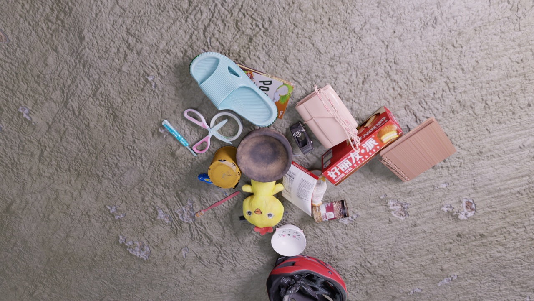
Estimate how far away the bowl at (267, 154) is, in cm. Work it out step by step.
Edges: (236, 155), (292, 155)
Actual span across the view ≈ 16.4 cm
Span in the image = 292 − 236 = 56 px
Focal length ≈ 380 px
Depth = focal length × actual span / span in the image = 380 × 16.4 / 56 = 111.3 cm
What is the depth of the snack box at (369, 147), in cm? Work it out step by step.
Edges: (323, 174), (395, 118)
Actual span across the view ≈ 25.5 cm
Span in the image = √((395 − 323)² + (174 − 118)²) = 91 px
Depth = focal length × actual span / span in the image = 380 × 25.5 / 91 = 106.5 cm
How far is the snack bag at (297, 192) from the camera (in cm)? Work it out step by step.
Edges: (292, 161), (309, 216)
Actual span across the view ≈ 17.2 cm
Span in the image = √((309 − 292)² + (216 − 161)²) = 58 px
Depth = focal length × actual span / span in the image = 380 × 17.2 / 58 = 112.7 cm
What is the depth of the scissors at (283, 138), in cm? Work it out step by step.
Edges: (253, 130), (301, 155)
Actual span across the view ≈ 16.3 cm
Span in the image = √((301 − 253)² + (155 − 130)²) = 54 px
Depth = focal length × actual span / span in the image = 380 × 16.3 / 54 = 114.7 cm
